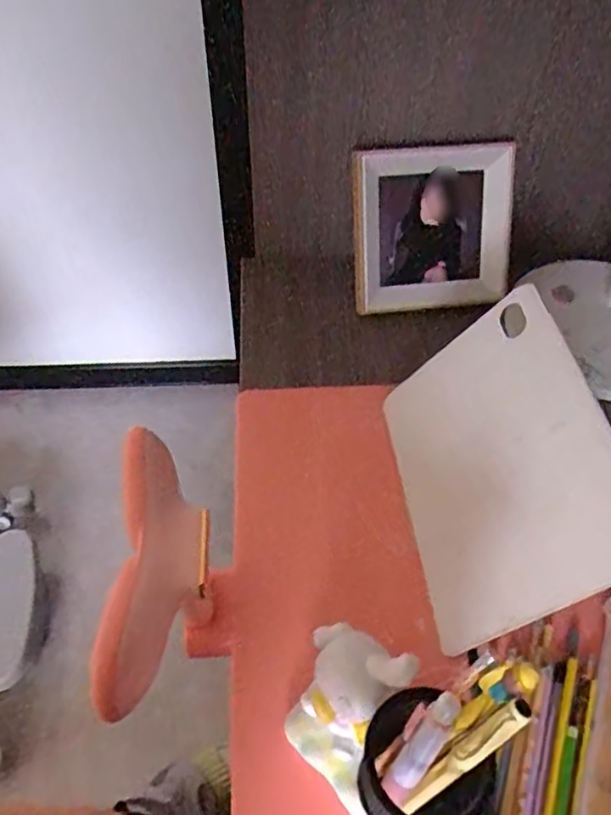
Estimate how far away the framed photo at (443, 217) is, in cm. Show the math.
Opposite edges: (434, 145), (434, 308)
Real size ≈ 19.4 cm
Apparent size = 308 - 145 = 163 px
Focal length ≈ 630 px
Depth = focal length × real size / apparent size = 630 × 19.4 / 163 = 75.0 cm
